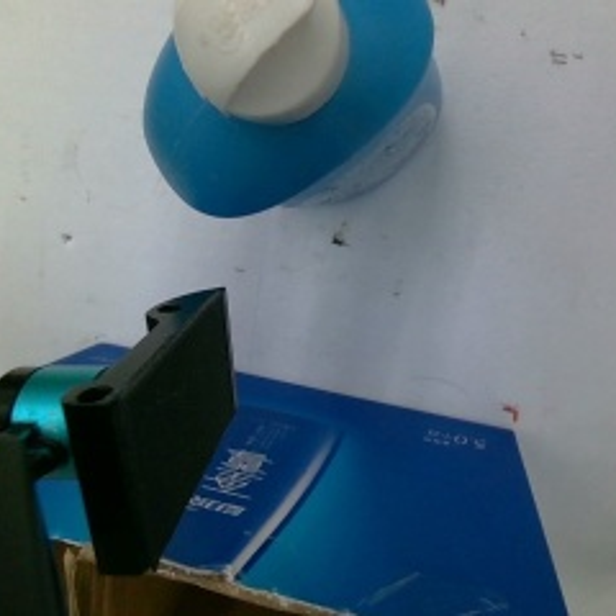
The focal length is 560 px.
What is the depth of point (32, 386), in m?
0.077
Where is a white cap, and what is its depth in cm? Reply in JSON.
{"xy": [263, 47], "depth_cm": 10.1}
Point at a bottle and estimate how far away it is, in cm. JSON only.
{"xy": [291, 109], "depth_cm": 11.3}
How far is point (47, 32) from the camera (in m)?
0.291
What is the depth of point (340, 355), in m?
0.316
